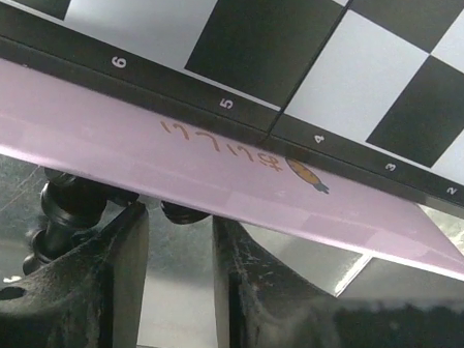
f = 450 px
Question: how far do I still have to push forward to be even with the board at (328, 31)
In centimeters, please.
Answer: The approach-axis offset between the TCP and the board at (328, 31) is 2.0 cm.

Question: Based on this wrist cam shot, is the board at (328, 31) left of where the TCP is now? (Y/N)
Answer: N.

